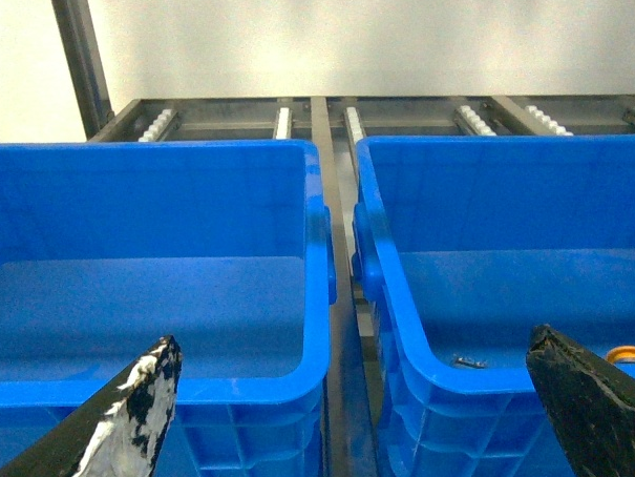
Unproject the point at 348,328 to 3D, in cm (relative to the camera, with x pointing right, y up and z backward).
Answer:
(3.1, -8.9, -41.8)

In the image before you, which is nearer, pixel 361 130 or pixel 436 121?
pixel 361 130

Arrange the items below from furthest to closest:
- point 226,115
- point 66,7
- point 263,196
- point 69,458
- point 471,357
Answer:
point 226,115 > point 66,7 > point 263,196 > point 471,357 > point 69,458

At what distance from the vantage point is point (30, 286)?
507 millimetres

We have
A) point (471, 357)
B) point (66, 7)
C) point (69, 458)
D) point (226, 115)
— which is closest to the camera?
point (69, 458)

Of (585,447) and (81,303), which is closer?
(585,447)

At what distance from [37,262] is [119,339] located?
0.19 m

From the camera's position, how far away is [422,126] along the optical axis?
42.56 inches

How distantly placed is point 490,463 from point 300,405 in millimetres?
144

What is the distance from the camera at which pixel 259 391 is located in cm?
20.6

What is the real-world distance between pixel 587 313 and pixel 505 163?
0.20 m

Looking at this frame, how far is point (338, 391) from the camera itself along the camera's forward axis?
360mm

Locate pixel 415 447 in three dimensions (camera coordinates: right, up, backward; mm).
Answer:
(63, -134, -267)

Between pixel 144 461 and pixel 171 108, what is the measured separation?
3.512 feet

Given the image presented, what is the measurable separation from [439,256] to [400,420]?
299mm

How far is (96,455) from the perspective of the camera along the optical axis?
66 millimetres

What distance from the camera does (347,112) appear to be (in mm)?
1029

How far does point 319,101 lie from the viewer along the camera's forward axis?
1022 mm

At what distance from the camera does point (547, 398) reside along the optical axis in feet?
0.31

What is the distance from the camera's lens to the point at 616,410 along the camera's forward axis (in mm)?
72

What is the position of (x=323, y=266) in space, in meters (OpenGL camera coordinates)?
(0.004, -0.020, -0.296)

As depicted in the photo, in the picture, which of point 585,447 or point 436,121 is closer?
point 585,447

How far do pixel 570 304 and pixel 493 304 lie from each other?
0.295 feet
